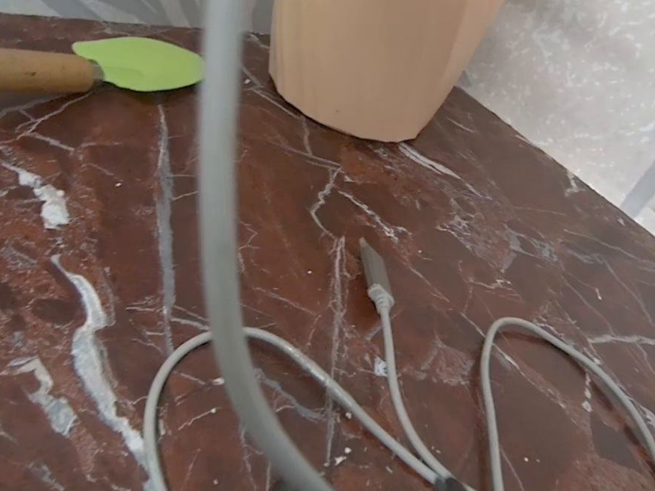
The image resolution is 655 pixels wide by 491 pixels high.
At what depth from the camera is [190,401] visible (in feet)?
0.70

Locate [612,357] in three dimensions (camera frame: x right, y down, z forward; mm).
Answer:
(180, 66, 311)

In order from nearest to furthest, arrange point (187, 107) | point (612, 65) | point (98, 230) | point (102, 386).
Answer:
point (102, 386) < point (98, 230) < point (187, 107) < point (612, 65)

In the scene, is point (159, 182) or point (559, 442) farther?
point (159, 182)

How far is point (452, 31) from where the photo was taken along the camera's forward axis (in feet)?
1.18

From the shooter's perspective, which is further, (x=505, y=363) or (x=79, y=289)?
(x=505, y=363)

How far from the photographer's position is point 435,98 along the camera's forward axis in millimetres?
414

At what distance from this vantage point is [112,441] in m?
0.19

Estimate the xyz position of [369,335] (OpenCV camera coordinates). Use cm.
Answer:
(2.2, 4.3, 26.6)

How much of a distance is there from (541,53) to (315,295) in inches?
17.35

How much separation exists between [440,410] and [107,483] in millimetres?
143

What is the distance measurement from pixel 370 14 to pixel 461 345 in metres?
0.22

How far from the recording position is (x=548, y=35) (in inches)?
21.41

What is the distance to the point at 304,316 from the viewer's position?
0.26m

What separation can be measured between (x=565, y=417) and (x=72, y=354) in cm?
23.7

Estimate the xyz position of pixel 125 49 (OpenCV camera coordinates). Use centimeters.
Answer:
(-15.6, -14.3, 39.4)

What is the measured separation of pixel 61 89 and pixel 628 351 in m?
0.40

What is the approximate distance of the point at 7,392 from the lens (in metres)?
0.20

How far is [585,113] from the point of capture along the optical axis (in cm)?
52.9

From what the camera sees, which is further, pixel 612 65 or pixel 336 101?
pixel 612 65

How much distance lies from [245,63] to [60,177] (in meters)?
0.23

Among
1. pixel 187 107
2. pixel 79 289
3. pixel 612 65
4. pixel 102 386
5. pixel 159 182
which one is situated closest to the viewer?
pixel 102 386

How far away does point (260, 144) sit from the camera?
36.8cm
